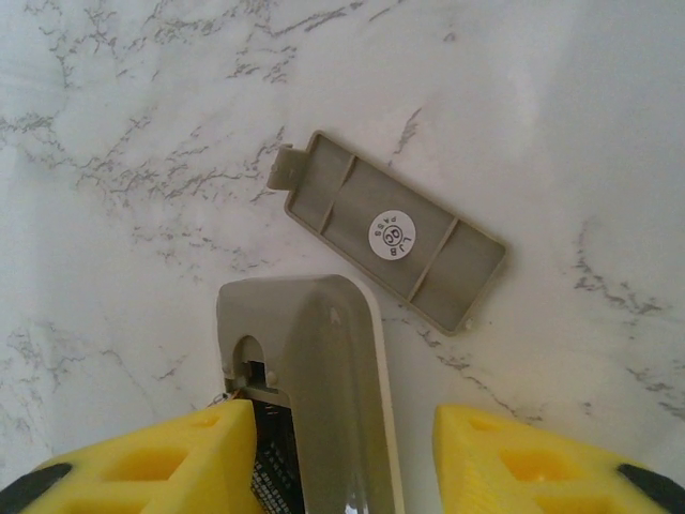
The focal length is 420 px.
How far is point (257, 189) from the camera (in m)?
0.122
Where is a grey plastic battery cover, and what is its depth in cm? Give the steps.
Pixel: (397, 231)
Edges: (276, 156), (481, 293)
Apparent span = sqrt((481 - 276)**2 + (293 - 156)**2) = 247 px
Physical span ~ 5.7 cm
Distance = focal length * physical span / apparent span = 420 * 5.7 / 247 = 9.7 cm
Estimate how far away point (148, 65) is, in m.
0.145
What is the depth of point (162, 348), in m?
0.159
